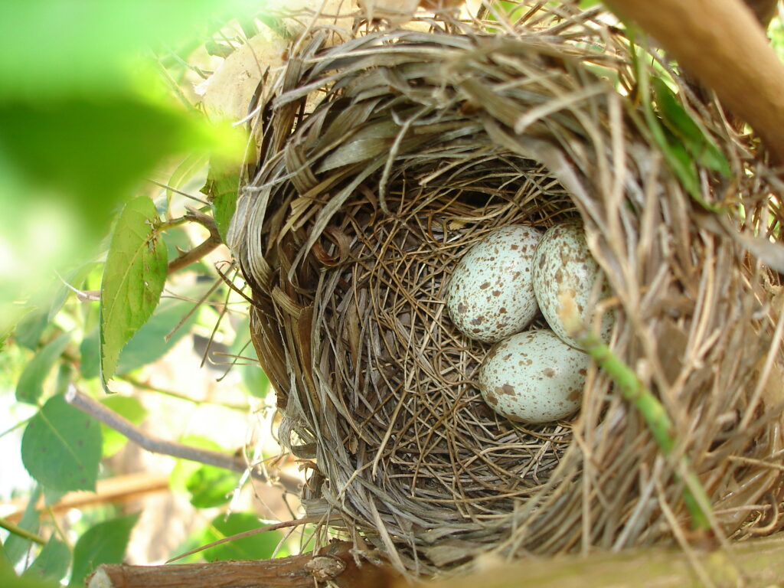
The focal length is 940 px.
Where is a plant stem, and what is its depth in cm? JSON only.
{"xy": [643, 409], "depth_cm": 13.4}
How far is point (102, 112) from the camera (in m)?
0.083
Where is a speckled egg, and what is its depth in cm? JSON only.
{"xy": [566, 278], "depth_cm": 17.9}
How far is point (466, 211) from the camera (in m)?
0.204
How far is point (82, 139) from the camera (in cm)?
8.3
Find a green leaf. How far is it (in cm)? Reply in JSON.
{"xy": [130, 280], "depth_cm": 18.7}
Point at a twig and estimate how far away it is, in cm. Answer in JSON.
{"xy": [164, 444], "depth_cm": 24.9}
